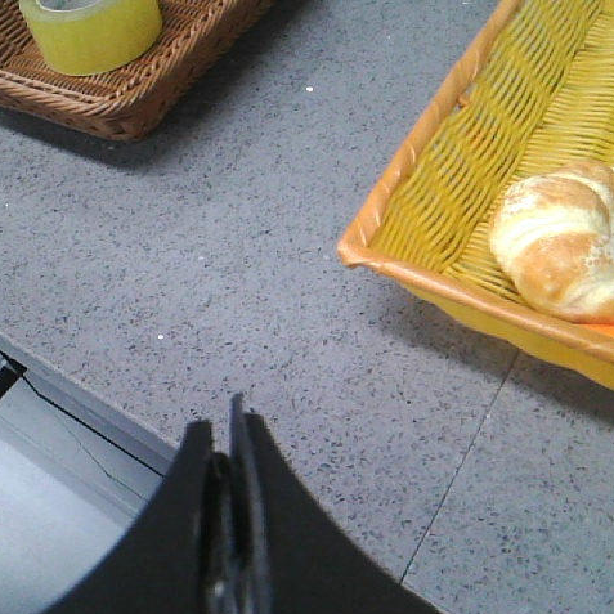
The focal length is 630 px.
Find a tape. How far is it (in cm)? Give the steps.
Pixel: (85, 37)
Edge pixels: (34, 37), (156, 37)
Apparent size = 156 − 34 = 122 px
Actual size ≈ 10.1 cm
Distance from the camera = focal length × actual size ÷ apparent size = 630 × 10.1 ÷ 122 = 52.2 cm
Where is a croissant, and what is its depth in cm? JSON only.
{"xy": [560, 224], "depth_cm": 30.3}
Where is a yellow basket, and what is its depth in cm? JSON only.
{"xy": [534, 99], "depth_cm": 41.2}
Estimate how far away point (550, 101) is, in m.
0.421
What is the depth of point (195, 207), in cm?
44.1
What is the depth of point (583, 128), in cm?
40.4
